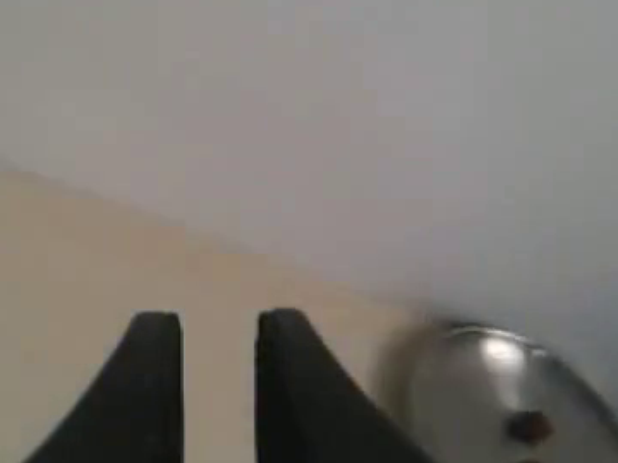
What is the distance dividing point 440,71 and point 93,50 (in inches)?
8.44

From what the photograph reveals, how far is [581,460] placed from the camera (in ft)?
2.23

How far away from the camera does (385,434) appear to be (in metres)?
0.09

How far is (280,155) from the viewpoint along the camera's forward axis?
1.885 ft

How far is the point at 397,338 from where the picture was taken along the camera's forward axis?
696mm

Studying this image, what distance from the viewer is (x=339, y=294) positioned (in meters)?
0.70

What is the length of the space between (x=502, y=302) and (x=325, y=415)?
2.006 ft

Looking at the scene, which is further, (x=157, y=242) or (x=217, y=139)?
(x=157, y=242)

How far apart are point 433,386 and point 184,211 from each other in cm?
22.7

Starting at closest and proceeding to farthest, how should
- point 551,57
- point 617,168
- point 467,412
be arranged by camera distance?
point 551,57 < point 617,168 < point 467,412

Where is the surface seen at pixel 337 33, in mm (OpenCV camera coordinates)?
(17, -115, 489)

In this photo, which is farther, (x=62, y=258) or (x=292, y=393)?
(x=62, y=258)

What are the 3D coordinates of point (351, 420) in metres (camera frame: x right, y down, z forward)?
(0.004, 0.019, 0.090)

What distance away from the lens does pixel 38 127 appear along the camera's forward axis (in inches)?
22.85

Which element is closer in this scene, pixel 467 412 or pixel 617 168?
pixel 617 168

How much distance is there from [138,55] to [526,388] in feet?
1.33

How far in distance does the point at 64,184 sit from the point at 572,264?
1.224 feet

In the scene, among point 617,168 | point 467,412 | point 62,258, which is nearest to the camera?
point 617,168

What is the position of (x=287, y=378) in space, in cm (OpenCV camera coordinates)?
(-0.3, 1.6, 9.8)

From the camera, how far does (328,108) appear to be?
537mm

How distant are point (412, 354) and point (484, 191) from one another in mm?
168

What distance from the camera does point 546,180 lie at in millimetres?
570

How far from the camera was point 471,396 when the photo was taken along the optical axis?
0.68 metres
